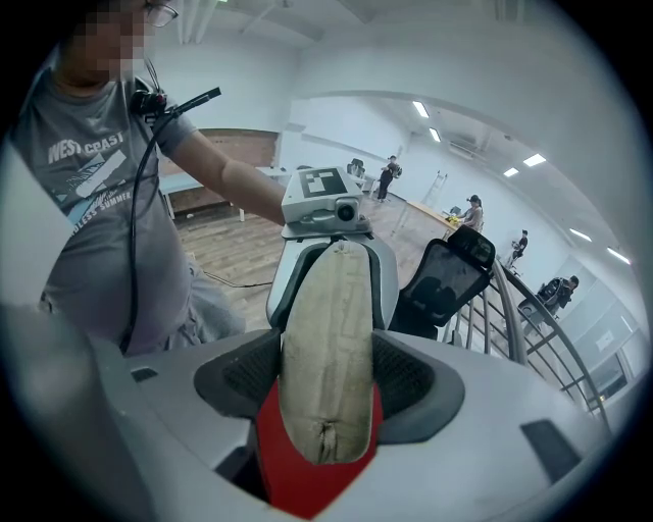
Q: How far apart are the surface at (328, 156) and the surface at (280, 134) in real space, point to point?
[A] 0.57 m
[B] 0.95 m
[C] 1.61 m
A: [C] 1.61 m
Q: What's the distance to the surface at (228, 219) from the camera position?
[A] 1.54 m
[B] 2.61 m
[C] 0.91 m
A: [B] 2.61 m
Q: What's nearer the camera in this picture, the surface at (280, 134) or the surface at (378, 190)?
[A] the surface at (378, 190)
[B] the surface at (280, 134)
A: [B] the surface at (280, 134)
Q: hey which is further back, the surface at (230, 247) or the surface at (429, 235)
[A] the surface at (429, 235)
[B] the surface at (230, 247)
A: [A] the surface at (429, 235)
Q: What is the distance between the camera and the surface at (223, 286)?
[A] 1.59 m
[B] 3.15 m
A: [A] 1.59 m
